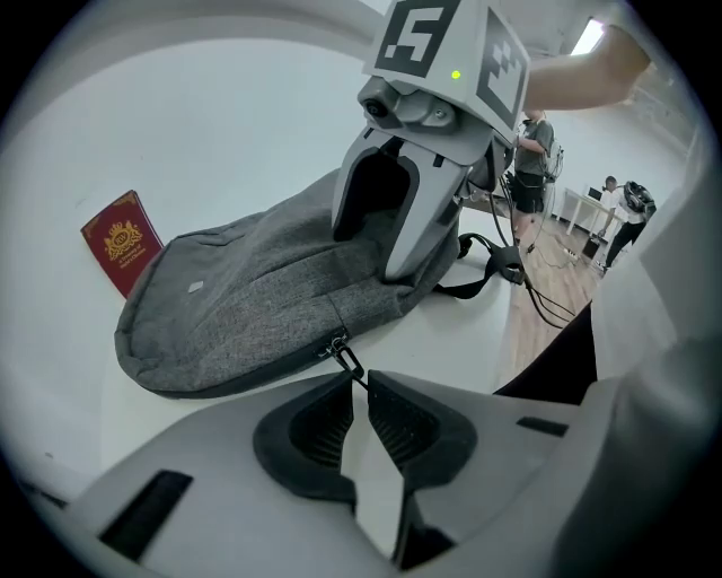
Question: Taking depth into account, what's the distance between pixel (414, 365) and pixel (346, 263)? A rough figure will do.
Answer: About 0.10m.

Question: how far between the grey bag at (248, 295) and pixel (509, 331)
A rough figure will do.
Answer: Approximately 0.22m.

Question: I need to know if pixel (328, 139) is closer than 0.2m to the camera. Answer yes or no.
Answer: No

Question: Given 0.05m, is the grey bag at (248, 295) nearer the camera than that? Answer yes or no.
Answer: No

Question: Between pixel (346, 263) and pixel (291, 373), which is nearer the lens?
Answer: Going with pixel (291, 373).

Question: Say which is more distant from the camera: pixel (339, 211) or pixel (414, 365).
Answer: Pixel (339, 211), I'd say.

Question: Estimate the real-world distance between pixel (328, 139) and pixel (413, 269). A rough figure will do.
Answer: Just about 0.67m.

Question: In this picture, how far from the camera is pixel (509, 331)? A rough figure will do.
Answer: Maybe 0.12m.

